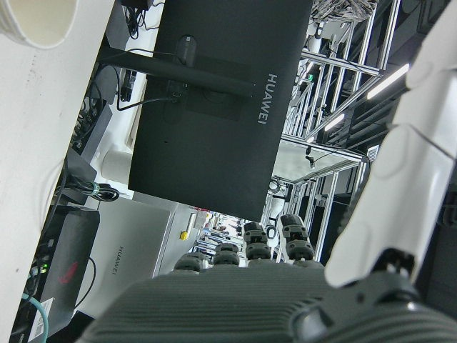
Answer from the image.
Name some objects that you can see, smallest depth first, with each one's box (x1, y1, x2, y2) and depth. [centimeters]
- black cable: [39, 155, 68, 242], 49.6 cm
- black cable: [18, 257, 41, 312], 57.4 cm
- black cable: [64, 176, 120, 202], 68.0 cm
- black Huawei monitor: [129, 0, 312, 221], 72.5 cm
- black cable: [124, 6, 139, 39], 76.7 cm
- white cylindrical roll: [101, 151, 133, 184], 85.2 cm

